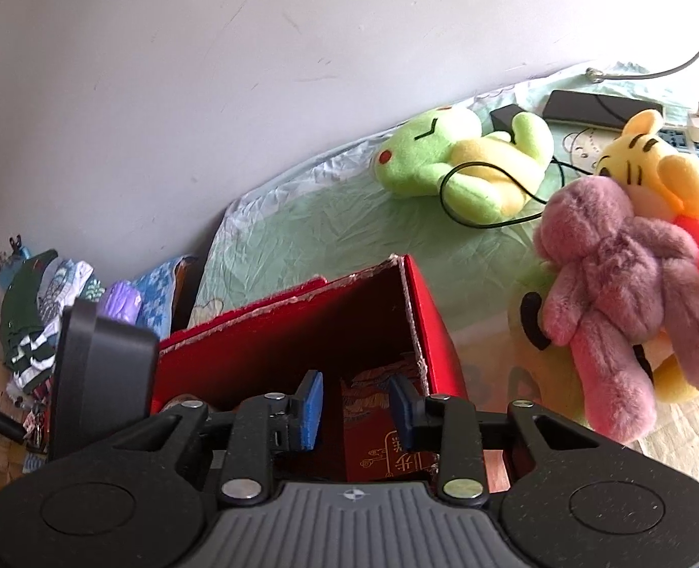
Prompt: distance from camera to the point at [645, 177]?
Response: 17.2 cm

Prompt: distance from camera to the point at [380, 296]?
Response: 22.6 cm

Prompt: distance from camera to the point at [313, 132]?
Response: 56.1 cm

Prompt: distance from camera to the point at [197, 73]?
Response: 47.3 cm

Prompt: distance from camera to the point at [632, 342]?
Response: 15.4 cm

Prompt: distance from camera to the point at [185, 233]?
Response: 71.6 cm

